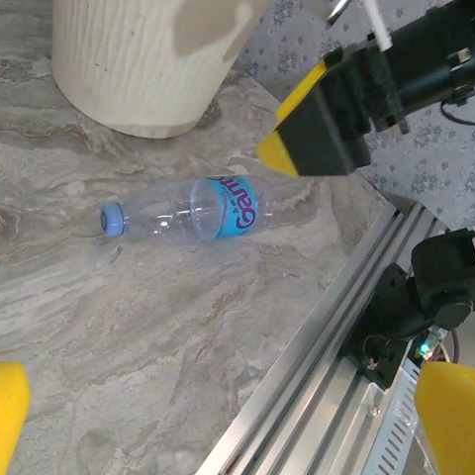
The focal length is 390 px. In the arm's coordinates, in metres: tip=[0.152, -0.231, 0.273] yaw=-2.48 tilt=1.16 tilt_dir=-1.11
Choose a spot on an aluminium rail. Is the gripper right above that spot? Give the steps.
Aluminium rail: at (330, 327)
Spot straight below the gripper: below the image
Gap right in the image ≈ 0.259 m
Gap up in the image ≈ 0.178 m
Image right, in the arm's axes = (cos(yaw), sin(yaw)) = (cos(-2.48), sin(-2.48)) = (-0.789, -0.614)
Image up, in the arm's axes = (-sin(yaw), cos(yaw)) = (0.614, -0.789)
Move = gap right × image right + gap up × image up = 0.259 × (-0.789, -0.614) + 0.178 × (0.614, -0.789) = (-0.095, -0.299) m
Goal = tip + move = (0.152, -0.231) + (-0.095, -0.299) = (0.057, -0.530) m
Length of the move = √((-0.095)² + (-0.299)²) = 0.314 m
Lined up (within 0.02 m)? 0.314 ≥ 0.02, so no
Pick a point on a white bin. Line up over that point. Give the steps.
White bin: at (142, 59)
Spot straight below the gripper: below the image
Gap right in the image ≈ -0.031 m
Gap up in the image ≈ 0.375 m
Image right, in the arm's axes = (cos(yaw), sin(yaw)) = (cos(-2.48), sin(-2.48)) = (-0.789, -0.614)
Image up, in the arm's axes = (-sin(yaw), cos(yaw)) = (0.614, -0.789)
Move = gap right × image right + gap up × image up = -0.031 × (-0.789, -0.614) + 0.375 × (0.614, -0.789) = (0.255, -0.277) m
Goal = tip + move = (0.152, -0.231) + (0.255, -0.277) = (0.407, -0.508) m
Length of the move = √(0.255² + (-0.277)²) = 0.377 m
Lined up before moving (within 0.02 m)? 0.377 ≥ 0.02, so no
